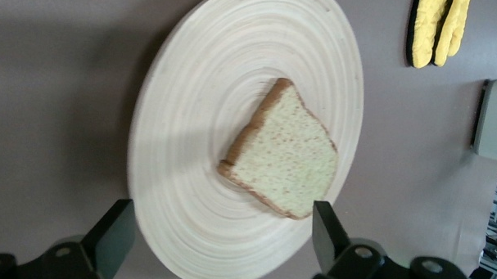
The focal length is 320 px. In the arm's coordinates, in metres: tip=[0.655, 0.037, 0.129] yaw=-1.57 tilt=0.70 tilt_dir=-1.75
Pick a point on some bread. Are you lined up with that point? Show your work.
Bread: at (282, 158)
Going straight down, the gripper lands at: (149, 167)
Offset right in the picture ≈ 0.146 m
Offset up in the picture ≈ -0.034 m, after correcting for the viewing angle (in raw pixels, the point is above the landing spot)
Picture right, in the arm's axes = (cos(yaw), sin(yaw)) = (cos(-1.57), sin(-1.57)) = (0.001, -1.000)
Picture up, in the arm's axes = (-sin(yaw), cos(yaw)) = (1.000, 0.001)
Move = offset right × picture right + offset up × picture up = 0.146 × (0.001, -1.000) + (-0.034) × (1.000, 0.001) = (-0.034, -0.146) m
Goal = tip + move = (0.655, 0.037) + (-0.034, -0.146) = (0.621, -0.109) m
Length of the move = √((-0.034)² + (-0.146)²) = 0.150 m
Lined up (within 0.02 m)? 0.150 ≥ 0.02, so no
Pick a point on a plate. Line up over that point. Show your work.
Plate: at (270, 27)
Going straight down, the gripper lands at: (149, 167)
Offset right in the picture ≈ 0.132 m
Offset up in the picture ≈ 0.101 m
Picture right, in the arm's axes = (cos(yaw), sin(yaw)) = (cos(-1.57), sin(-1.57)) = (0.001, -1.000)
Picture up, in the arm's axes = (-sin(yaw), cos(yaw)) = (1.000, 0.001)
Move = offset right × picture right + offset up × picture up = 0.132 × (0.001, -1.000) + 0.101 × (1.000, 0.001) = (0.101, -0.132) m
Goal = tip + move = (0.655, 0.037) + (0.101, -0.132) = (0.756, -0.095) m
Length of the move = √(0.101² + (-0.132)²) = 0.166 m
Lined up to begin with (within 0.02 m)? 0.166 ≥ 0.02, so no
